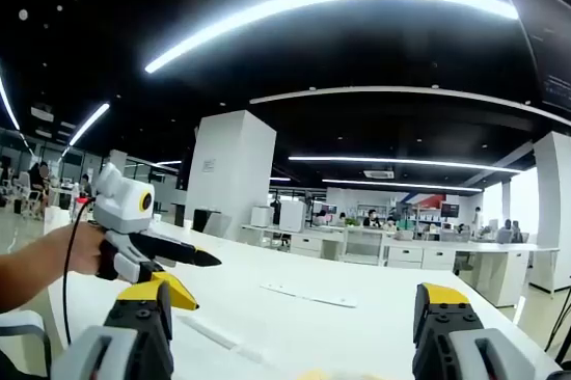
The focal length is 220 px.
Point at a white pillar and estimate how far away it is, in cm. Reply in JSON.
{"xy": [233, 159], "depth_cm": 331.7}
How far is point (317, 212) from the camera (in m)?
5.333
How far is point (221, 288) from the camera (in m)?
0.562
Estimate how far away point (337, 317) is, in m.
0.452
